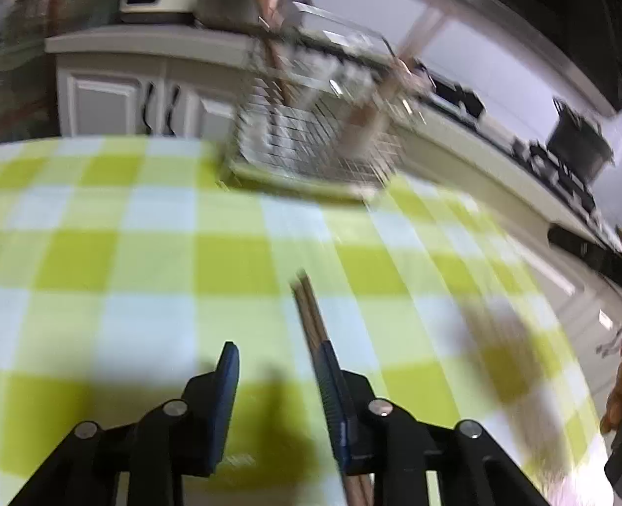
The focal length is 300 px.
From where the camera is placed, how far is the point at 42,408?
0.305 ft

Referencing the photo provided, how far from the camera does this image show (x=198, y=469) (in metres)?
0.059

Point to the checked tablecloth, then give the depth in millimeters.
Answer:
(82, 257), 164 millimeters

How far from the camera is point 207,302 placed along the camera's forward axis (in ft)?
0.584

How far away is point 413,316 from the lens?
0.232 metres

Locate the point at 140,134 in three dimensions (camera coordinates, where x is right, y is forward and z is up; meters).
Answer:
(-0.376, 0.575, 0.278)

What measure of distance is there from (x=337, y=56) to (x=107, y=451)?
24.8 centimetres

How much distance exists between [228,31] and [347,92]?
0.589 meters

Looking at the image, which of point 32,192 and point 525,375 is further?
point 525,375

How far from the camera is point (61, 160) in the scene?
225 millimetres

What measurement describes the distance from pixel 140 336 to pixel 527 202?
0.602 meters

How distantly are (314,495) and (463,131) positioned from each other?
526mm

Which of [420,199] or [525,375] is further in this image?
[420,199]

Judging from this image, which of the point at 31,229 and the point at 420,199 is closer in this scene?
the point at 31,229

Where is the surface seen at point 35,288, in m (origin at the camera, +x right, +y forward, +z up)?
(-0.175, 0.135, -0.019)

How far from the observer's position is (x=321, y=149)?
25.3cm

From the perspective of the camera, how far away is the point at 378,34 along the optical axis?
0.791 m

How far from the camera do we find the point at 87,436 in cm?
5.3
